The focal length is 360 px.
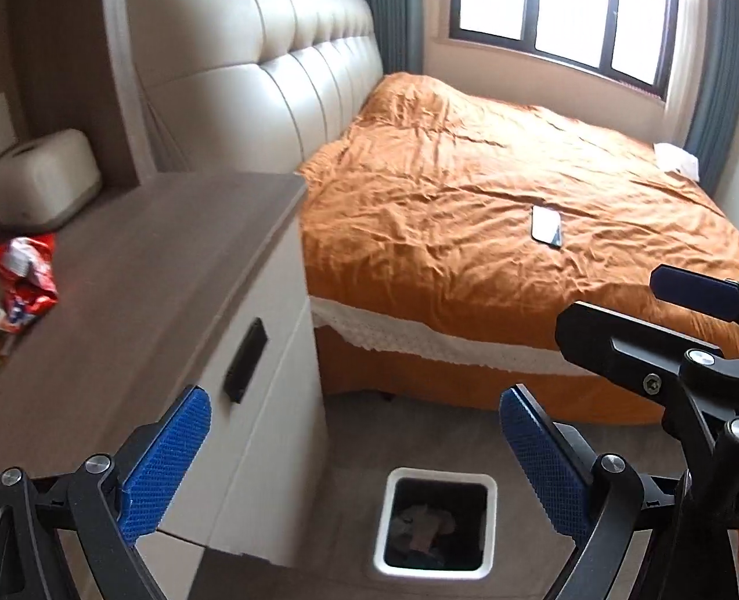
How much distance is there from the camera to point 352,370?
0.826 meters

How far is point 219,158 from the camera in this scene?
1.850 feet

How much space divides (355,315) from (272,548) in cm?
44.5

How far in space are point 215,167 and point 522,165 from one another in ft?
3.178

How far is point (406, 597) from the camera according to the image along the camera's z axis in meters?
0.634

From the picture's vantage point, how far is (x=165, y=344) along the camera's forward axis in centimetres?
18.7

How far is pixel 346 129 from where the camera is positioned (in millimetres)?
1153

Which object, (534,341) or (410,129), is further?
(410,129)

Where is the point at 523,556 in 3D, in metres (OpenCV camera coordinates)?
(0.414, 0.672, 0.694)

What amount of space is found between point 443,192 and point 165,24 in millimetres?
738

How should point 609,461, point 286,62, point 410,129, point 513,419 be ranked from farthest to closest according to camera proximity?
point 410,129, point 286,62, point 513,419, point 609,461

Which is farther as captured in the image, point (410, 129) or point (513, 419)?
point (410, 129)

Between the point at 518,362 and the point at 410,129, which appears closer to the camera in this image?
the point at 518,362

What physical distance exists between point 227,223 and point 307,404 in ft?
1.147

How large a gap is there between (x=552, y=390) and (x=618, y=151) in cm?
140.7

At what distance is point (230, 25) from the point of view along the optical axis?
1.564ft

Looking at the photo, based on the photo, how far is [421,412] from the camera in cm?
101.6

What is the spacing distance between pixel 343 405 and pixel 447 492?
1.464 feet

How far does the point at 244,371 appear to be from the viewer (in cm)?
28.9

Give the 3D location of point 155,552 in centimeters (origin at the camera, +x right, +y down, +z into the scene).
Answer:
(-14.1, 17.3, 16.4)

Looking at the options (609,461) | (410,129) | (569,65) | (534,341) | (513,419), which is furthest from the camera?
(569,65)

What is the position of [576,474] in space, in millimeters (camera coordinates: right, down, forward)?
(49, 41, 67)

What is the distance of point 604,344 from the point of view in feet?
0.277
